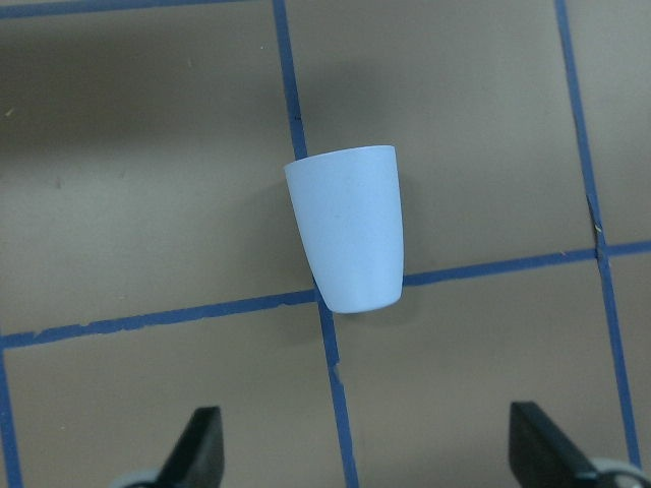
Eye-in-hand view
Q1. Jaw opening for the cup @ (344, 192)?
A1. 6.8 cm.

